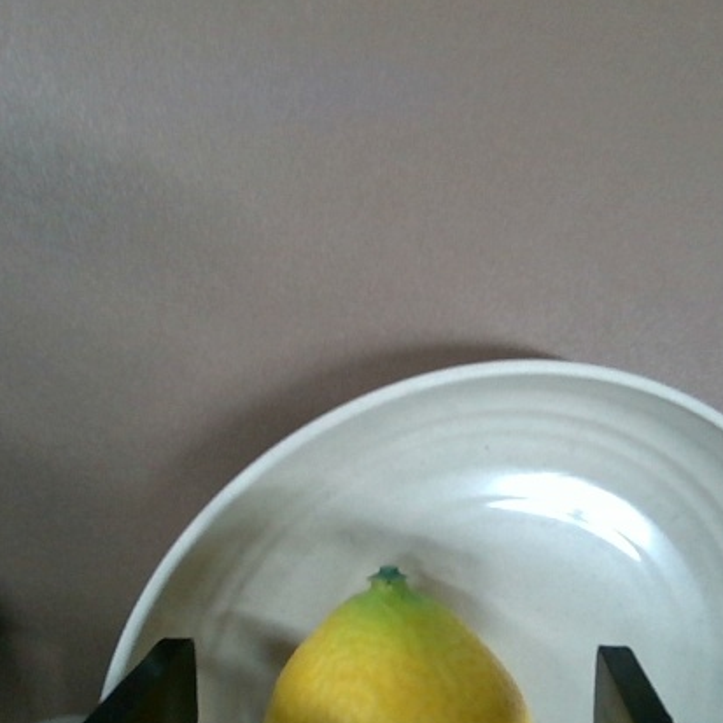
Would lifting the cream plate @ x=715, y=517 straight up in the picture leave it on the right side of the image?
Answer: Yes
From the viewpoint of someone looking back toward the camera, is the cream plate @ x=715, y=517 on their right or left?
Answer: Left
